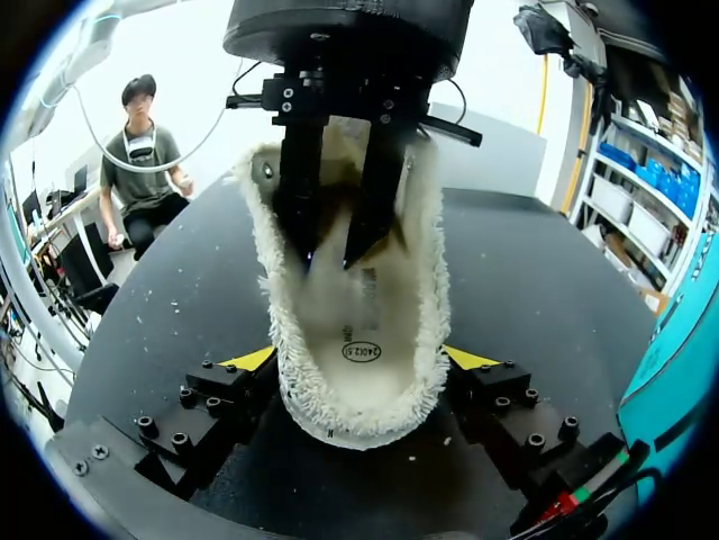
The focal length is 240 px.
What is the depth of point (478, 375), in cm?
7.1
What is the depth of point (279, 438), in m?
0.084
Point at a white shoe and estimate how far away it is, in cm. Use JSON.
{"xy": [357, 334], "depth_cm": 11.6}
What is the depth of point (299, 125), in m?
0.101
